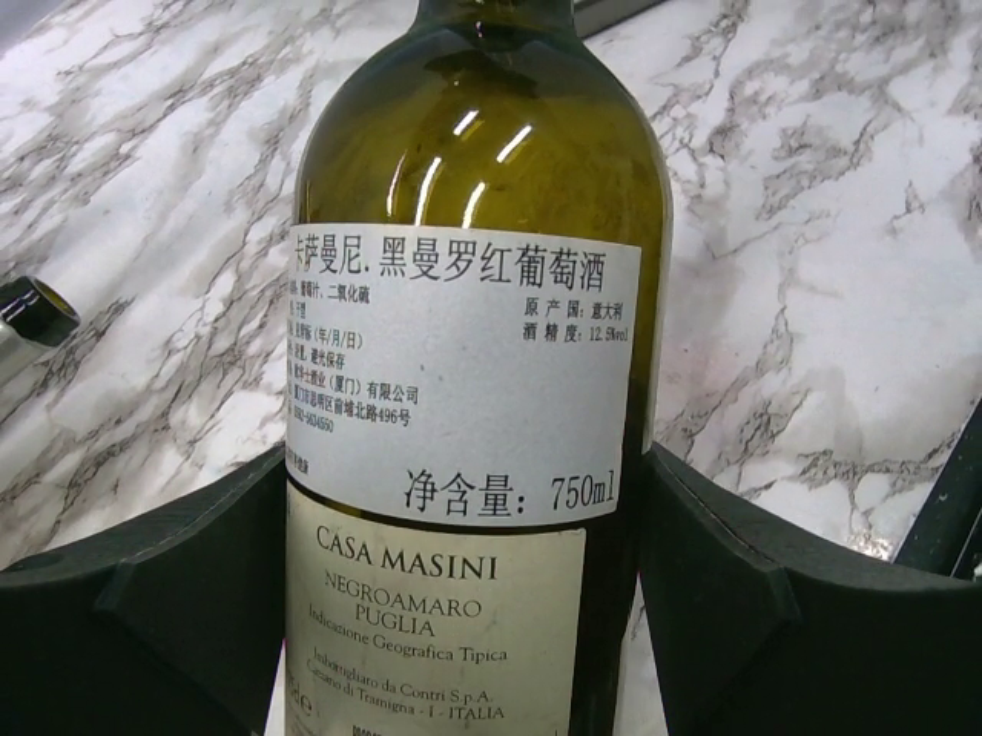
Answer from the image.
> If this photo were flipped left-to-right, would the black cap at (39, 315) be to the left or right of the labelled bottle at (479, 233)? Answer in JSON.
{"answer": "right"}
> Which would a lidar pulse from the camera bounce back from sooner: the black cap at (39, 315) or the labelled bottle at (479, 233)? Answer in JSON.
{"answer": "the labelled bottle"}
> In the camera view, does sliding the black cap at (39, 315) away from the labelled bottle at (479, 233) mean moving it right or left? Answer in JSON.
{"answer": "left"}
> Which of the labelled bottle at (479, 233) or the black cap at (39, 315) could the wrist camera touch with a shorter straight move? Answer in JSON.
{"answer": "the labelled bottle"}
